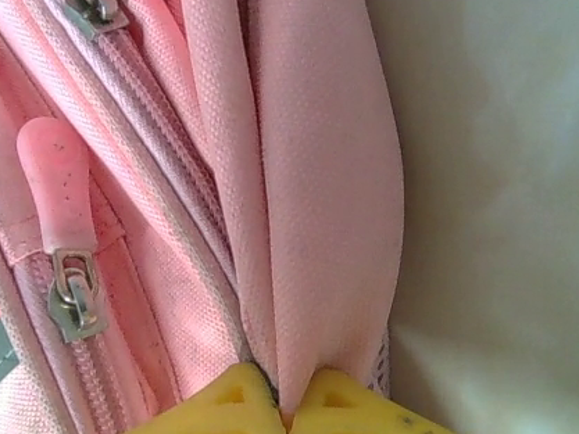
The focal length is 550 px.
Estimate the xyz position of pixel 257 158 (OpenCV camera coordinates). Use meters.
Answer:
(-0.005, -0.009, 0.084)

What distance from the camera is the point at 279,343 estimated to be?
0.082m

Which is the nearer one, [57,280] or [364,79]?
[364,79]

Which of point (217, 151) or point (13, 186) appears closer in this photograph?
point (217, 151)

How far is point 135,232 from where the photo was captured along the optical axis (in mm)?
112

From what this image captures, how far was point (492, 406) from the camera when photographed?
0.097 metres

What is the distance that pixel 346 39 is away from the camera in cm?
8.1

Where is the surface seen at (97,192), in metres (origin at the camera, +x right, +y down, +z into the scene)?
(-0.040, -0.005, 0.114)

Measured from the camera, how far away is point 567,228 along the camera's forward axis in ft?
0.256

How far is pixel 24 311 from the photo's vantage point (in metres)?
0.104

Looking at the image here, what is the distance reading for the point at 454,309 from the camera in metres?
0.098

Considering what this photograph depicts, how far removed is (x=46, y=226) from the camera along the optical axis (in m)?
0.106

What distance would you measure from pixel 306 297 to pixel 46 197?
0.057 meters

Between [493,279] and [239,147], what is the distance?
0.047 meters

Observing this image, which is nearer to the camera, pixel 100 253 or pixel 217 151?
pixel 217 151

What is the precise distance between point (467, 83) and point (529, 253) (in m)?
0.028

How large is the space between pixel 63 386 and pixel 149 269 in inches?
1.06

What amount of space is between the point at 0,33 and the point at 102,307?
0.202ft

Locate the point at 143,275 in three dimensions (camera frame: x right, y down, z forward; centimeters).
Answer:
(-3.0, 1.2, 11.4)

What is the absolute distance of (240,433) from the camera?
2.84 inches
